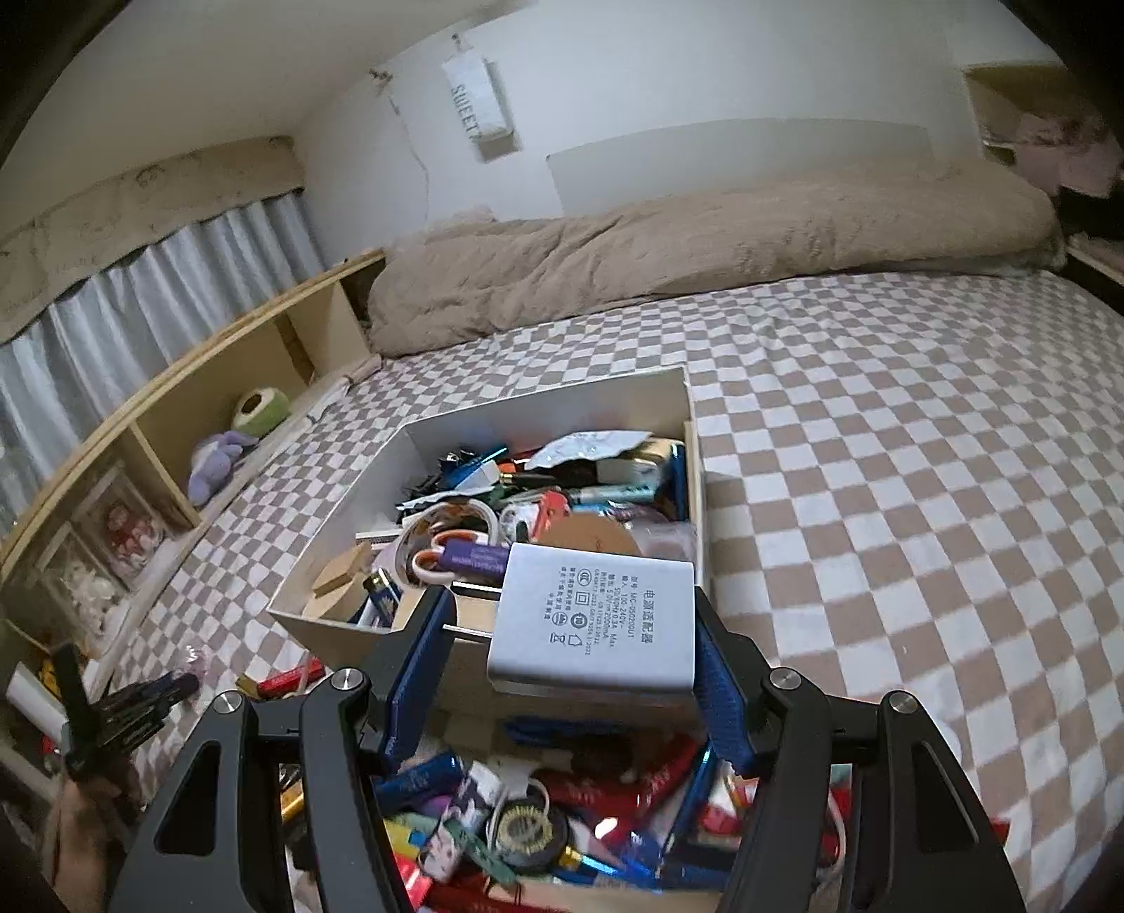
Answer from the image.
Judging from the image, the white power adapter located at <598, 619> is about 4.6 cm long.
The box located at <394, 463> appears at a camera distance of 43.5 cm.
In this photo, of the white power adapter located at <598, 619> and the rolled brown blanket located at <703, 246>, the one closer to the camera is the white power adapter.
